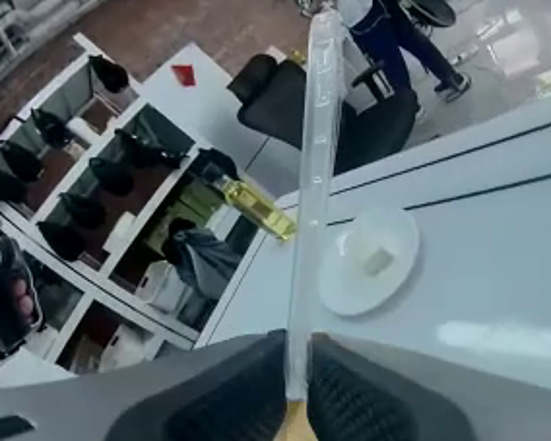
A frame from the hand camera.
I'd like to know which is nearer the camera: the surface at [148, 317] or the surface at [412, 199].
The surface at [412, 199].
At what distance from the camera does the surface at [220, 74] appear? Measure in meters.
1.93 meters.
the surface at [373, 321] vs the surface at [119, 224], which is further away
The surface at [119, 224].
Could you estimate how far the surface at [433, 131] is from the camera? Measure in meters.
1.76 meters.
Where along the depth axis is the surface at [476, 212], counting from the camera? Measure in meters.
0.30 meters.
